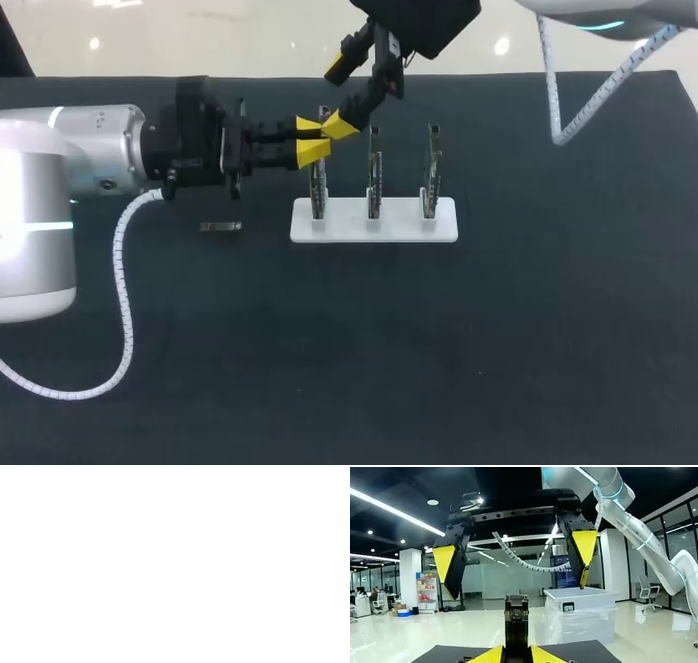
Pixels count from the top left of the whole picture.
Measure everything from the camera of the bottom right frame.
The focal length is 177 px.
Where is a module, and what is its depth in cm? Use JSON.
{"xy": [517, 623], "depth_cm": 10.1}
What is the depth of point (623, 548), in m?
4.954
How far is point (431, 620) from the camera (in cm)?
447.6
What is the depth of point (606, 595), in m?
2.268
